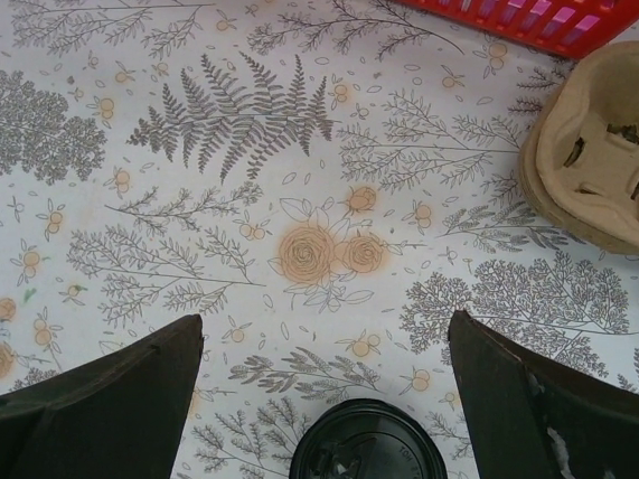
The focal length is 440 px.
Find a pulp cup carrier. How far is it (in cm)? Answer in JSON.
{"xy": [614, 152], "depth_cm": 27.9}
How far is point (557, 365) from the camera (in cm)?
10.0
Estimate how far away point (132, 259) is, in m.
0.329
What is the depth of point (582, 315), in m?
0.301
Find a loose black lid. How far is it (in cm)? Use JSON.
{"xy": [368, 468], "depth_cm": 27.7}
